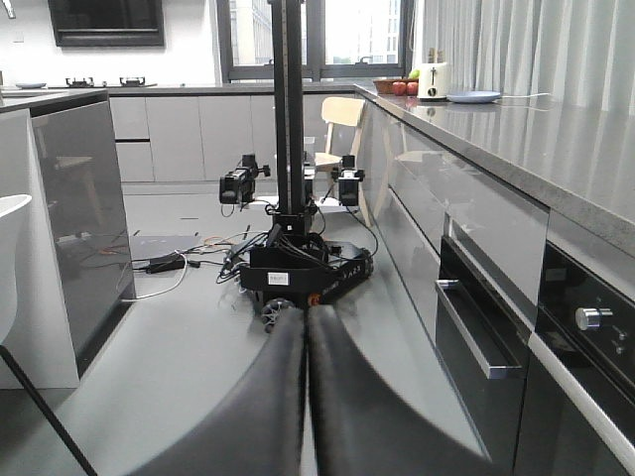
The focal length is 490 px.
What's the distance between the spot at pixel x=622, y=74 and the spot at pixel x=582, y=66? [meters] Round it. approximately 0.23 meters
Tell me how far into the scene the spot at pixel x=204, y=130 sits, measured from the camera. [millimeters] approximately 3884 millimeters
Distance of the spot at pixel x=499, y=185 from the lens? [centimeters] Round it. approximately 101 centimeters
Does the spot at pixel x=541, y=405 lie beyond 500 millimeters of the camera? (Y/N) Y
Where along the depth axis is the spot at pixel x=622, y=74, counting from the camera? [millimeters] approximately 1613 millimeters
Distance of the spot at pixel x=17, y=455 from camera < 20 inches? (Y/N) N
